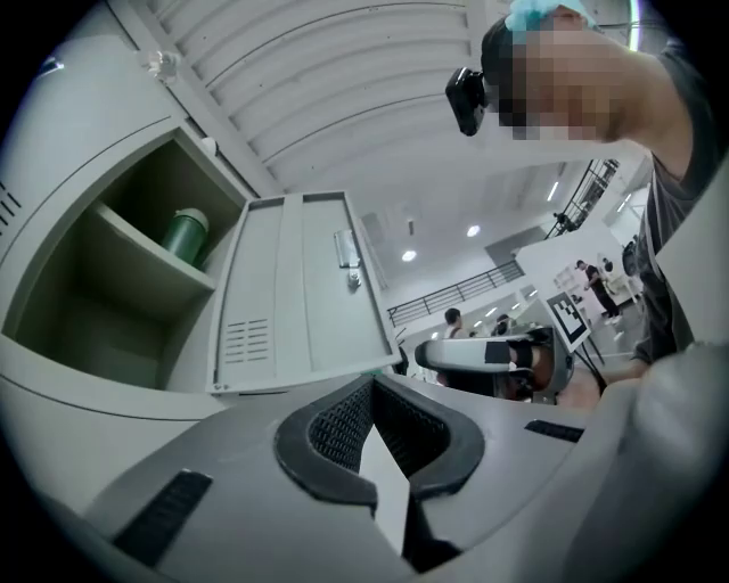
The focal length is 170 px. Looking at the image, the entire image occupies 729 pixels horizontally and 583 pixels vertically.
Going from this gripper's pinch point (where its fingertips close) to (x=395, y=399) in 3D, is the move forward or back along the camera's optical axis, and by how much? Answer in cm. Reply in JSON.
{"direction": "back", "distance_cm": 2.7}

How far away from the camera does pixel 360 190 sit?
57.53 inches

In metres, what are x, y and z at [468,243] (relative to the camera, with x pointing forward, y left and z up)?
(5.151, -3.275, 1.582)

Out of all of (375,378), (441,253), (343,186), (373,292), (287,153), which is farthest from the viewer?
(441,253)

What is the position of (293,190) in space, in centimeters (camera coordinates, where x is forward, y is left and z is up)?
(129.6, 65.7, 86.5)

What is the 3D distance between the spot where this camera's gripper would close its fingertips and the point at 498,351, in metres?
0.106

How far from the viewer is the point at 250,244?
0.298m

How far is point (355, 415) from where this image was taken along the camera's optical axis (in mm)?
82

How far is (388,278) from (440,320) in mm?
2322

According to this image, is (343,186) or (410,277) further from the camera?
(410,277)

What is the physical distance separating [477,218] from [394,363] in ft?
18.198

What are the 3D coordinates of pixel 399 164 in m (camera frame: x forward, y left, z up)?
(1.306, -0.260, 1.110)

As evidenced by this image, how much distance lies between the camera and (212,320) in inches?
7.76

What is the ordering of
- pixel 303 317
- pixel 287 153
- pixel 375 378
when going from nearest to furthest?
pixel 375 378 → pixel 303 317 → pixel 287 153

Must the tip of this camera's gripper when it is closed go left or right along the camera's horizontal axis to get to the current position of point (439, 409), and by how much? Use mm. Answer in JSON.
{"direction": "right", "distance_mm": 22}

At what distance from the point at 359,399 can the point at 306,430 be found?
0.043m

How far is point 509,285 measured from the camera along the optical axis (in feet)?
17.064

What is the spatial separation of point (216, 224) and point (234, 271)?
0.212 metres

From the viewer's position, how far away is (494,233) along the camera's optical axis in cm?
491.1

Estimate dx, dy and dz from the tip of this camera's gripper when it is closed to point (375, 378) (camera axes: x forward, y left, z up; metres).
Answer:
(-0.008, 0.004, -0.002)

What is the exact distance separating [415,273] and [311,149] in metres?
5.627

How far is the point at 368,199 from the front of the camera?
154.9 centimetres

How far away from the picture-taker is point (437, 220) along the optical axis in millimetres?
4284

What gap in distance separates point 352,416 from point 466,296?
652.5 centimetres

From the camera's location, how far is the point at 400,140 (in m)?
1.119

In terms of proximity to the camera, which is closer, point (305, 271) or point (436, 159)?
point (305, 271)

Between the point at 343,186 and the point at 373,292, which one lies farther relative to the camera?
the point at 343,186
